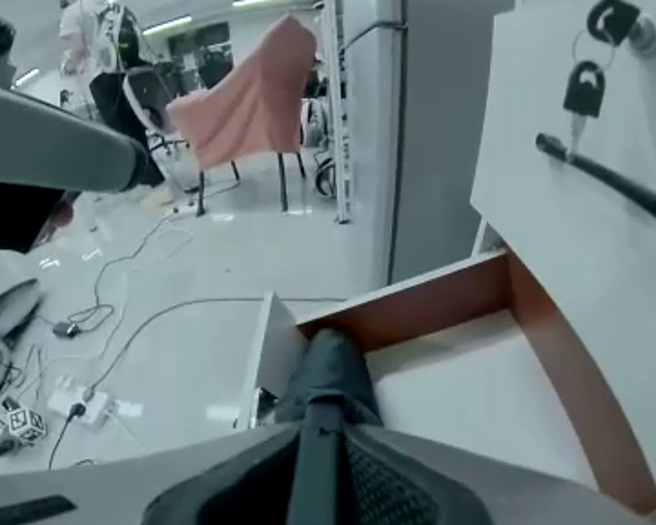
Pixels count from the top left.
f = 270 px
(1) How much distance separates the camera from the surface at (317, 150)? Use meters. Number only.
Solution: 2.506
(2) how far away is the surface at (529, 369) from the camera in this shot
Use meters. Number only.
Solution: 0.266
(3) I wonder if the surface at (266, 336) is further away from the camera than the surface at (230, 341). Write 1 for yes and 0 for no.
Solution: 0
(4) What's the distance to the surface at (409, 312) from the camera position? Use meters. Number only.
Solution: 0.332
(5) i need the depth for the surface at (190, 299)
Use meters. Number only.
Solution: 0.889
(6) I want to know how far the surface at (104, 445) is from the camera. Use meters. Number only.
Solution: 0.472
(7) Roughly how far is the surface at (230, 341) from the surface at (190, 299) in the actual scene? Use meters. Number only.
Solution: 0.272
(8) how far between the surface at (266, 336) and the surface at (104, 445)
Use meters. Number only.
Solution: 0.635
